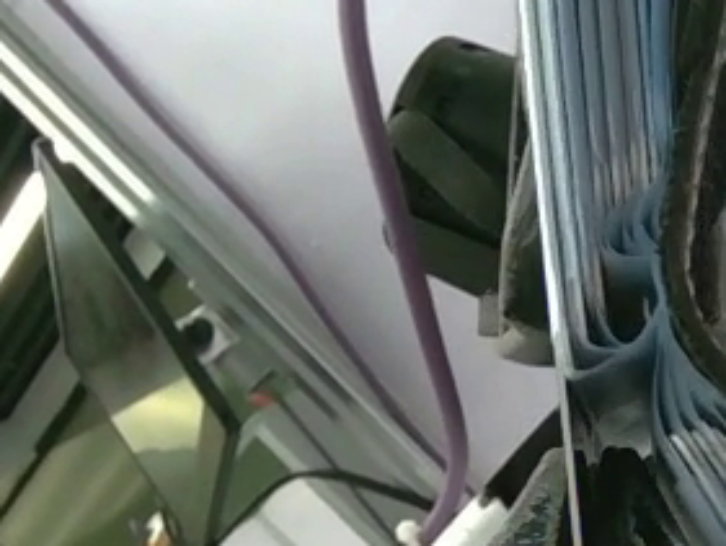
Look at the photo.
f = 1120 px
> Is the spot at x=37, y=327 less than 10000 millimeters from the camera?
yes
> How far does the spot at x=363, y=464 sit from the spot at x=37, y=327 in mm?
About 4034 millimeters apart.
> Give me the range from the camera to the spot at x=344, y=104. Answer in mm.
It's 741 millimeters away.
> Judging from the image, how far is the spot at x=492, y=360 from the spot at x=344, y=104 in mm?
Just about 189 millimeters.
